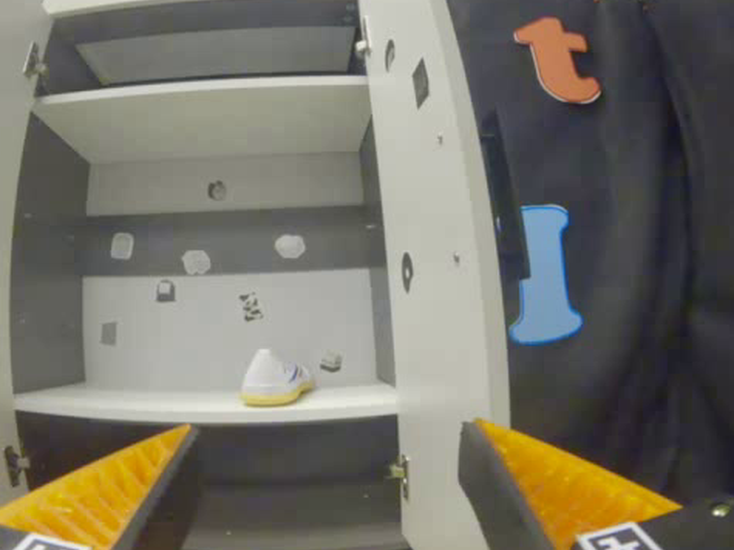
Which is farther away in this picture, the point at 73,56 or the point at 563,312? the point at 563,312
Which is farther away in this picture, the point at 439,0 or the point at 201,532? the point at 201,532
Which is farther away in this picture, the point at 207,95 or the point at 566,366? the point at 566,366
the depth at the point at 600,400? Roughly is fine. 99 cm
